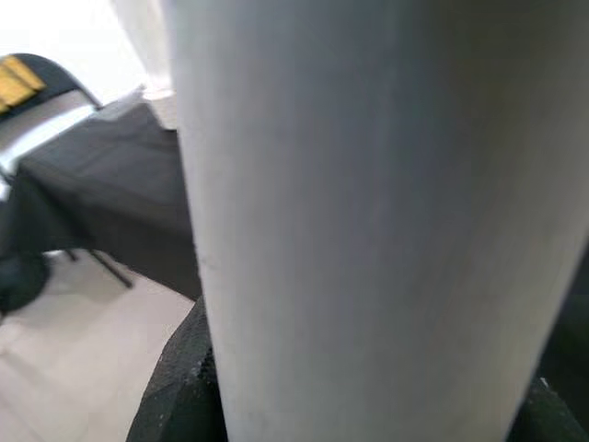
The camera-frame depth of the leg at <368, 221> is 47 mm.
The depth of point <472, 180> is 44 mm.
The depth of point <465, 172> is 44 mm.
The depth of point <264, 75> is 44 mm.
